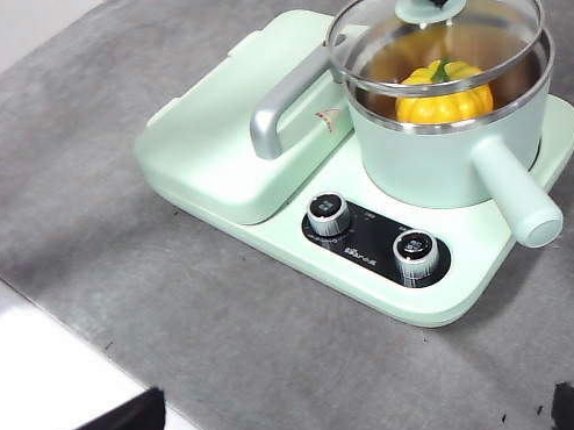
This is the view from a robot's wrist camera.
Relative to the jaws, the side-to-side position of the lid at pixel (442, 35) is 6.6 cm to the right.
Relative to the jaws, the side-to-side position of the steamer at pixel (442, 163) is 6.1 cm to the right.
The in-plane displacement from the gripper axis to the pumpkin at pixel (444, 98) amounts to 6.8 cm to the right and 5.4 cm up.
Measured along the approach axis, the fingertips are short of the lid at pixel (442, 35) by 35.2 cm.
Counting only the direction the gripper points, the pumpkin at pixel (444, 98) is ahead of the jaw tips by 33.4 cm.
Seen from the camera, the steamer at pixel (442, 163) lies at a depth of 38.4 cm.
